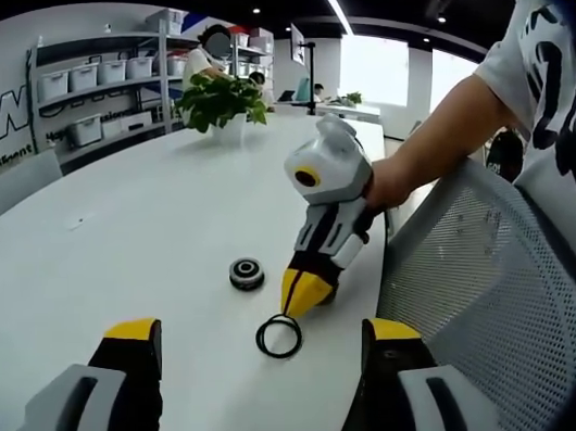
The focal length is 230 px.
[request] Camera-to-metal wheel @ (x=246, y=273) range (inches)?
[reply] 10.4 inches
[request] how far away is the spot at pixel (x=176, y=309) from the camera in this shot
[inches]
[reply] 9.0 inches
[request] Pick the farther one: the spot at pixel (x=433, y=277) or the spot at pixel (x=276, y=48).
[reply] the spot at pixel (x=276, y=48)
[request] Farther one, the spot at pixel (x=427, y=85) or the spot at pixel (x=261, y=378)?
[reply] the spot at pixel (x=427, y=85)
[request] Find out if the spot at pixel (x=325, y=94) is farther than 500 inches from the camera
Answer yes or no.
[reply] no
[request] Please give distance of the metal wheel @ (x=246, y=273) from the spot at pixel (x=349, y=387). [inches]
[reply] 6.8 inches
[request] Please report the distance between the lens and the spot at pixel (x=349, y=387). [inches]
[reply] 6.5 inches
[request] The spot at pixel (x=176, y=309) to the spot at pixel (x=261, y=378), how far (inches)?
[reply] 5.0 inches
